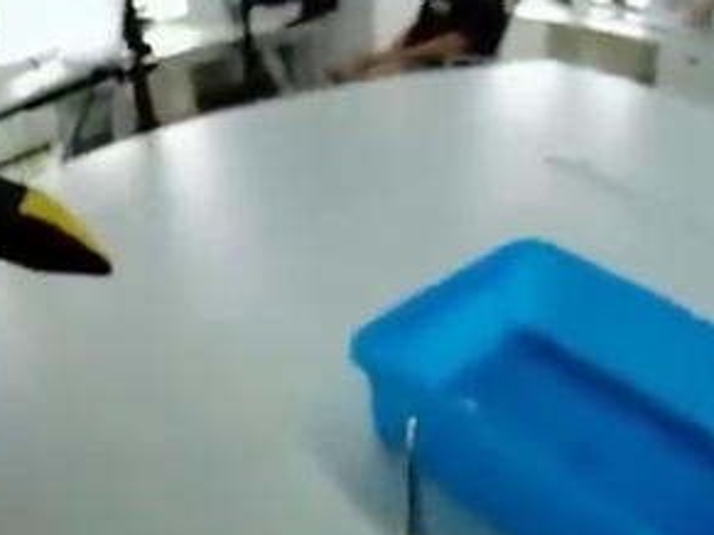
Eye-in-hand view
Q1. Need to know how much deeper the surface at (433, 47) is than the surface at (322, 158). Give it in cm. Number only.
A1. 139.2

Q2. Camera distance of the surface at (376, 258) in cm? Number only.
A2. 35.5

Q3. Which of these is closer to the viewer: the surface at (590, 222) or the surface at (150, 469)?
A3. surface at (150, 469)

